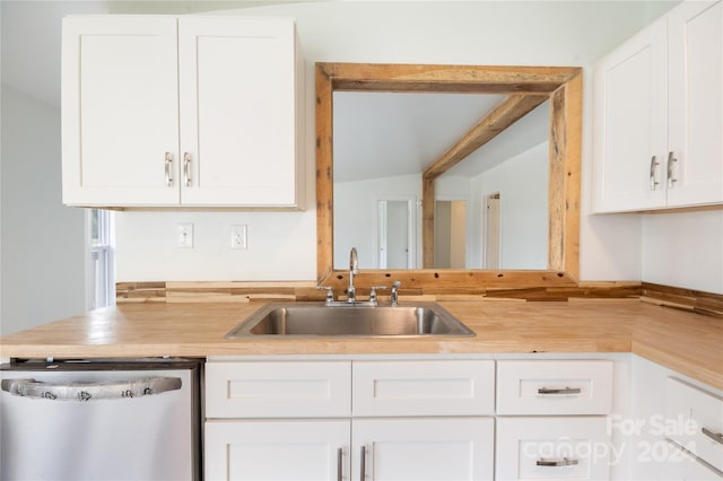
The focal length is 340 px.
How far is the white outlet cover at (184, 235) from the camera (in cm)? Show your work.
Opposite edges: (185, 222), (185, 248)
Real span: about 12.2 cm
Apparent span = 248 - 222 = 26 px
Distance = focal length * real span / apparent span = 340 * 12.2 / 26 = 159.5 cm
